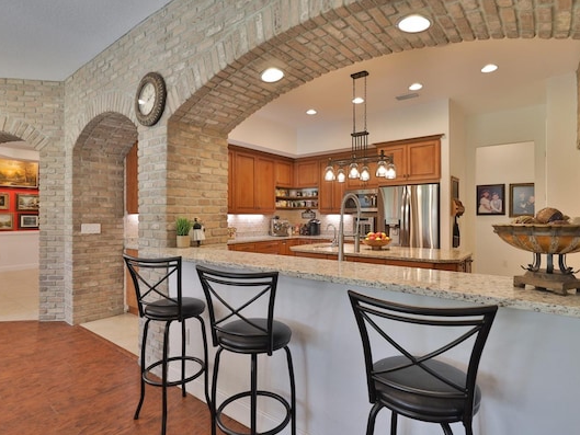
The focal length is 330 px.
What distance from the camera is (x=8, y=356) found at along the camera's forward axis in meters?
3.25

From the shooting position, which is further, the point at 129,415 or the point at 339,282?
the point at 129,415

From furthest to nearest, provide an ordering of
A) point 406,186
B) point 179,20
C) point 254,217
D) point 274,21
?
point 254,217
point 406,186
point 179,20
point 274,21

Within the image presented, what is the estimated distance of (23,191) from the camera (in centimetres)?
808

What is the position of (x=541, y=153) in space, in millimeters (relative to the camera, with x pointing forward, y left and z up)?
(5146, -3871, 982)

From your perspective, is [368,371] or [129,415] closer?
[368,371]

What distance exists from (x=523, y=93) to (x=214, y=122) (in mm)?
4479

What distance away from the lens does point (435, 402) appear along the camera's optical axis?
3.73 ft

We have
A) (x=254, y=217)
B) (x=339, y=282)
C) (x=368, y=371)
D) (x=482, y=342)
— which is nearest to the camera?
(x=482, y=342)

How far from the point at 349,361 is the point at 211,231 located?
6.38 feet

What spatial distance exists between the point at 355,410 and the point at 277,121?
17.5 feet

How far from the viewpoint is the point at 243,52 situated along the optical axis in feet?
7.52

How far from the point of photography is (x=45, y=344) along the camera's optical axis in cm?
355

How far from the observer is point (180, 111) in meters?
2.84

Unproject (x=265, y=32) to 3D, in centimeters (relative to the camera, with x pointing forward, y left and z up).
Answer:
(215, 16, 120)

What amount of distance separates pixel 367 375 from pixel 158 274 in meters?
2.17

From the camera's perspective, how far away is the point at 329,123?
247 inches

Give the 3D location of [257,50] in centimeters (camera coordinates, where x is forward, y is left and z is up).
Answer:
(227, 22, 114)

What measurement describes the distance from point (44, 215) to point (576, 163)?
6704 mm

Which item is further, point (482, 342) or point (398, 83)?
point (398, 83)

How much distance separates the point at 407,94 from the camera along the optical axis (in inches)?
190

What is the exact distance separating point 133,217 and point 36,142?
4.85 ft

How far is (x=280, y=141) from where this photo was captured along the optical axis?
21.0 feet
